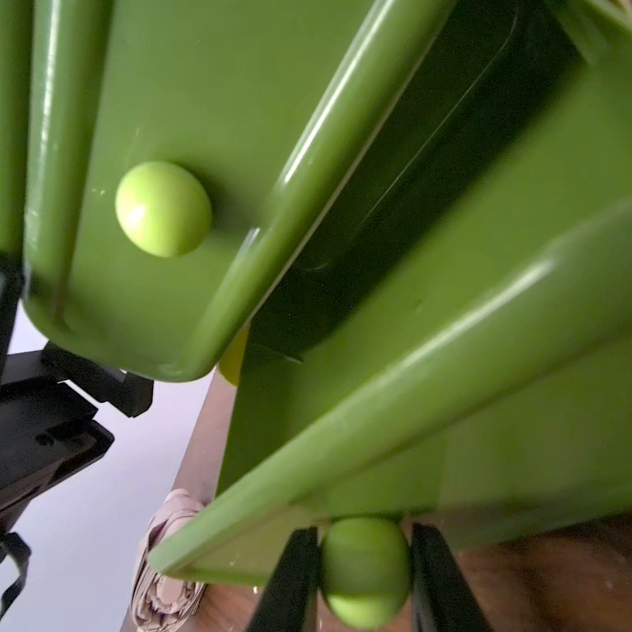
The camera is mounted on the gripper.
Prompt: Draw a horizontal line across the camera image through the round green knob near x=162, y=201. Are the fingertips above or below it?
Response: Below.

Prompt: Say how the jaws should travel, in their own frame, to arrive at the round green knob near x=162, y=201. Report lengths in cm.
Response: 4.4 to the left, then 7.4 up, then 3.3 forward

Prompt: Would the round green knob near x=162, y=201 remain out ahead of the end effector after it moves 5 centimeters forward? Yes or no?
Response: No.

